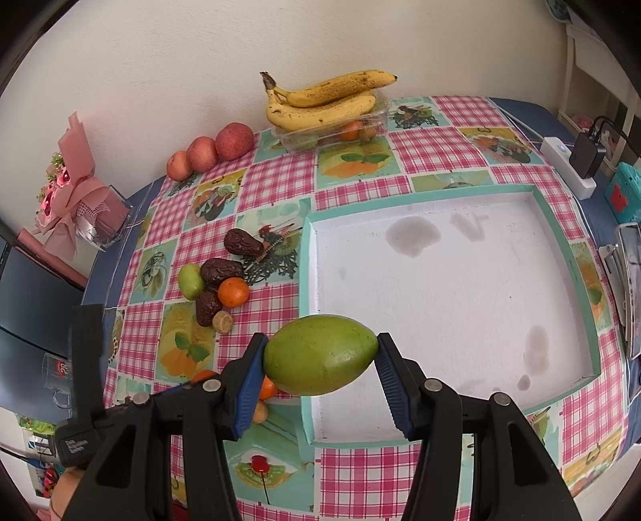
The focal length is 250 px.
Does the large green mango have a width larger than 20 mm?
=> Yes.
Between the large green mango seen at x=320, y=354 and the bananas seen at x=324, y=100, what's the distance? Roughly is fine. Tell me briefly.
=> Best guess: 372 mm.
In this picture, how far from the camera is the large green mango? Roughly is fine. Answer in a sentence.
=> Its depth is about 94 mm.
